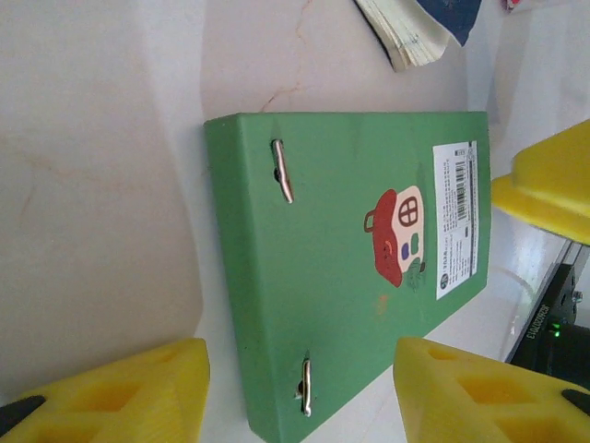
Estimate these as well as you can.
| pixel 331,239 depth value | 10 centimetres. |
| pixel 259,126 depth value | 8 centimetres. |
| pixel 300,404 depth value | 10 centimetres. |
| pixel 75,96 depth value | 7 centimetres. |
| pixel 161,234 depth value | 9 centimetres. |
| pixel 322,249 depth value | 10 centimetres. |
